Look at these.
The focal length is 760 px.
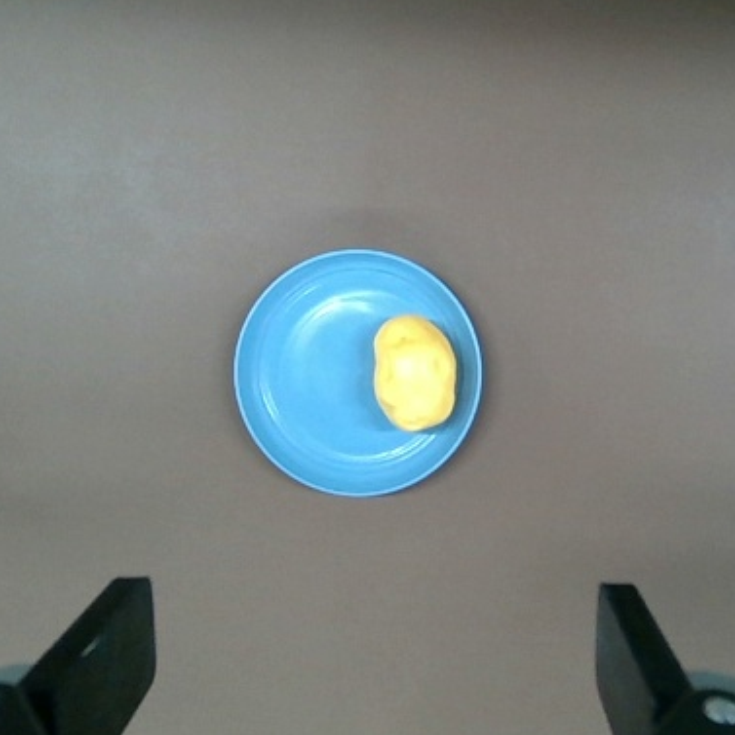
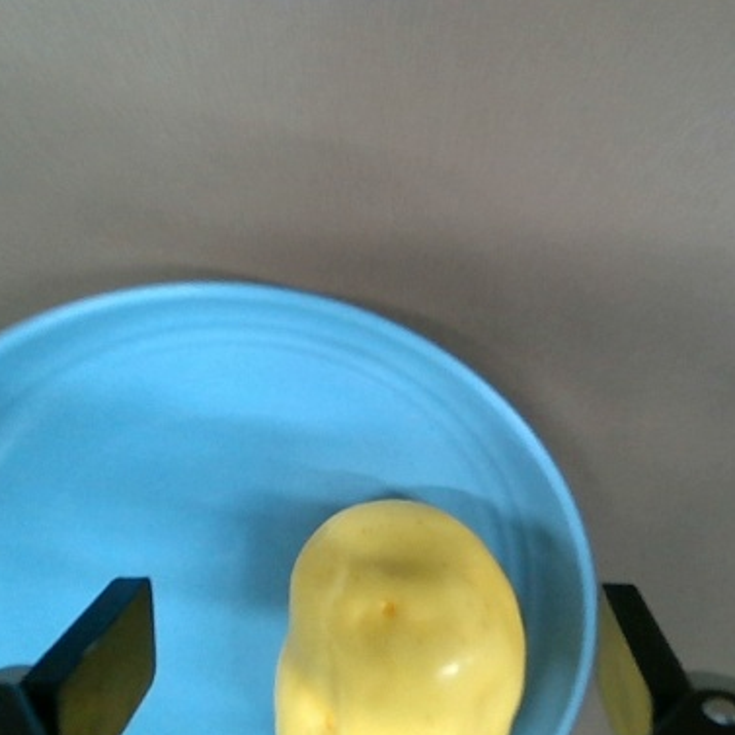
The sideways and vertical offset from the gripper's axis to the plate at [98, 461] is 77 millimetres left and 19 millimetres up.
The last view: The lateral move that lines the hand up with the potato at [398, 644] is 3 millimetres right.
